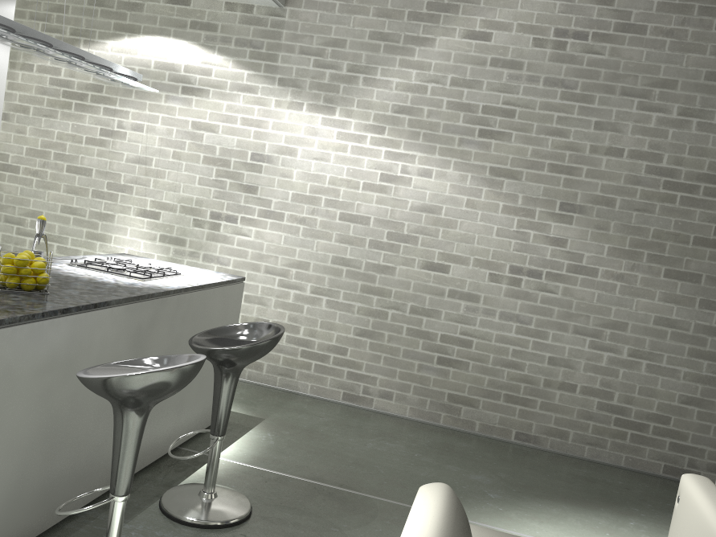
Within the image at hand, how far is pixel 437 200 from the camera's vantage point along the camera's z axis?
17.8 feet

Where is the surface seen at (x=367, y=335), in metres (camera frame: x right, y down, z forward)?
(0.08, 0.53, 5.59)

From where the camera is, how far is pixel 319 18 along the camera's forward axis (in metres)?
5.54

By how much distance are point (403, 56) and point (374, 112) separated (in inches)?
18.4

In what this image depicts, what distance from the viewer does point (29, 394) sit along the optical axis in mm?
2703

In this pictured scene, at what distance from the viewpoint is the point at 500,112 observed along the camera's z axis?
5.29m

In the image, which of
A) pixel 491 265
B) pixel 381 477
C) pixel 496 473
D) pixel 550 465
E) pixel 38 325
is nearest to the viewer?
pixel 38 325

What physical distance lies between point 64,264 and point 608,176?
3692mm

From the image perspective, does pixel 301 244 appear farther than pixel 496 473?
Yes

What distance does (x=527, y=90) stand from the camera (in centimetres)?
524

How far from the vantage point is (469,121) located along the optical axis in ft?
17.5

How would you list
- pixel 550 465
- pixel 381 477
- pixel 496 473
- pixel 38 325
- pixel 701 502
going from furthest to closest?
pixel 550 465
pixel 496 473
pixel 381 477
pixel 701 502
pixel 38 325

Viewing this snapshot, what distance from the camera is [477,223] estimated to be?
5.36 meters

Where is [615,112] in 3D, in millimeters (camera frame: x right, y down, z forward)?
(1852, -1122, 5116)

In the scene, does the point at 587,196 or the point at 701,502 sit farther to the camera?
the point at 587,196

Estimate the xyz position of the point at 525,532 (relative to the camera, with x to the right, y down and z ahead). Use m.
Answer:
(0.90, 1.42, 3.82)

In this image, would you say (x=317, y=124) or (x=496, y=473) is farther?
(x=317, y=124)

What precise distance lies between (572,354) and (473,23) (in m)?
2.56

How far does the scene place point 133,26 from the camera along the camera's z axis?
5.88m

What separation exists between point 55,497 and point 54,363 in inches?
24.3

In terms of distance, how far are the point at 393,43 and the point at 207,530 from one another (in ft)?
12.3

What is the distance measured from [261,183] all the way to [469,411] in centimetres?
242

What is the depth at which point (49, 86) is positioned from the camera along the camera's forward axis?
19.9 ft
